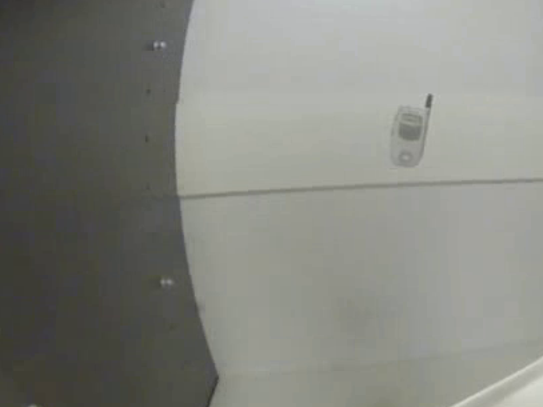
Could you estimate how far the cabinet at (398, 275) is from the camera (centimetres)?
31.5

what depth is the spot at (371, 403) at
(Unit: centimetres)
27.7

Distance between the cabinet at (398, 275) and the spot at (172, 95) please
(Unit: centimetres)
23.5

